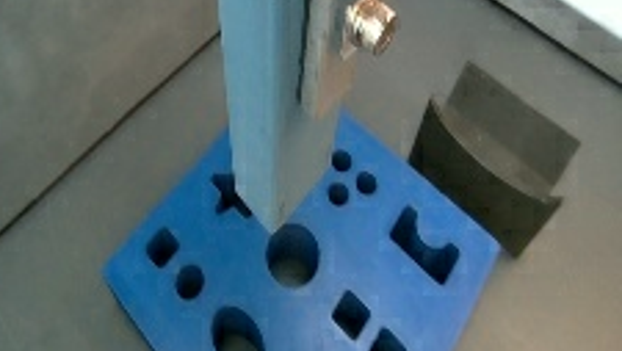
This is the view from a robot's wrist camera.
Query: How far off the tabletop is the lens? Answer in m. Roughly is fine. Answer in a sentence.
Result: The camera is at 0.37 metres.
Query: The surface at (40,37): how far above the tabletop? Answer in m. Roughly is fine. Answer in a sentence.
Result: It's 0.08 metres up.
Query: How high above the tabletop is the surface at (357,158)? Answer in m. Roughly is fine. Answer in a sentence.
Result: Its height is 0.05 metres.
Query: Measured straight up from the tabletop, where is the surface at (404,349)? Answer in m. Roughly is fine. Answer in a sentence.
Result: It's 0.05 metres up.
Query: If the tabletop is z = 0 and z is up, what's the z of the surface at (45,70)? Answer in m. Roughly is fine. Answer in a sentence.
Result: It's 0.06 metres up.
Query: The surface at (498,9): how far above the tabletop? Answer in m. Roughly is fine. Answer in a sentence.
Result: Its height is 0.00 metres.
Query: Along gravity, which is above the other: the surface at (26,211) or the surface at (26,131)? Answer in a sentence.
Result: It's the surface at (26,131).
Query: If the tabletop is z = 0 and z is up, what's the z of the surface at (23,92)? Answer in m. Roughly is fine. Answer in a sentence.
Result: Its height is 0.06 metres.
